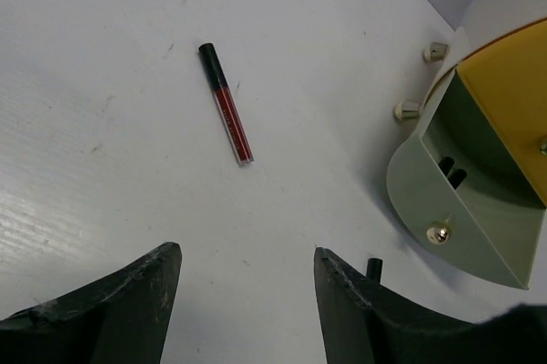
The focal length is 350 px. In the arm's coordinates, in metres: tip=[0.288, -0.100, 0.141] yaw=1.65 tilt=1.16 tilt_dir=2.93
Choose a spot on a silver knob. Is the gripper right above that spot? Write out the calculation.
Silver knob: pixel (440, 231)
Where the gripper would land: (153, 265)
Offset right in the picture ≈ 0.261 m
Offset up in the picture ≈ 0.040 m
Picture right, in the arm's axes = (cos(yaw), sin(yaw)) = (cos(1.65), sin(1.65)) = (-0.079, 0.997)
Picture up, in the arm's axes = (-sin(yaw), cos(yaw)) = (-0.997, -0.079)
Move = offset right · picture right + offset up · picture up = 0.261 · (-0.079, 0.997) + 0.040 · (-0.997, -0.079) = (-0.060, 0.257) m
Target = tip + move = (0.288, -0.100) + (-0.060, 0.257) = (0.228, 0.157) m
Distance to move = √((-0.060)² + 0.257²) = 0.264 m
Lined up (within 0.02 m)? 0.264 ≥ 0.02, so no
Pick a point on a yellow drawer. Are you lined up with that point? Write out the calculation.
Yellow drawer: pixel (504, 75)
Where the gripper would land: (153, 265)
Offset right in the picture ≈ 0.260 m
Offset up in the picture ≈ 0.173 m
Picture right, in the arm's axes = (cos(yaw), sin(yaw)) = (cos(1.65), sin(1.65)) = (-0.079, 0.997)
Picture up, in the arm's axes = (-sin(yaw), cos(yaw)) = (-0.997, -0.079)
Move = offset right · picture right + offset up · picture up = 0.260 · (-0.079, 0.997) + 0.173 · (-0.997, -0.079) = (-0.193, 0.246) m
Target = tip + move = (0.288, -0.100) + (-0.193, 0.246) = (0.095, 0.146) m
Distance to move = √((-0.193)² + 0.246²) = 0.313 m
Lined up (within 0.02 m)? 0.313 ≥ 0.02, so no
